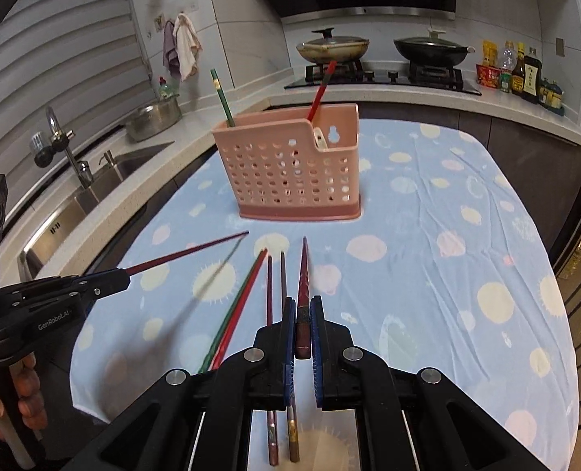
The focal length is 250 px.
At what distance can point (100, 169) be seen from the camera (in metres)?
0.75

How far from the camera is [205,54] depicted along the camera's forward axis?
77.3 cm

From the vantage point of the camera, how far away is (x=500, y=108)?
0.51m

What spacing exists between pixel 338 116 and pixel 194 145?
1.386 feet

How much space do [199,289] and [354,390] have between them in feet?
0.91

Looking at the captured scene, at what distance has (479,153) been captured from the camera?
16.48 inches

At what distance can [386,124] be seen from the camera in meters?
0.53

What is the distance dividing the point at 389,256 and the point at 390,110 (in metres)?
0.65

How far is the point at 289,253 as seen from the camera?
0.32 metres

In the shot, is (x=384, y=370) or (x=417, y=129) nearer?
(x=384, y=370)

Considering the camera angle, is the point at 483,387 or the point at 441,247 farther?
the point at 441,247

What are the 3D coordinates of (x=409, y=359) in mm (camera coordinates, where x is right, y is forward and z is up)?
(106, 189, -112)

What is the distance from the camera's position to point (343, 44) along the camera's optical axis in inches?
30.03

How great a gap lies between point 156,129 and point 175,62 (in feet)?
1.02

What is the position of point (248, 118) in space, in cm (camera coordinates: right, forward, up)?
(-6.2, 33.1, 16.8)

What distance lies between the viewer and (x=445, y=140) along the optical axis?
0.47m
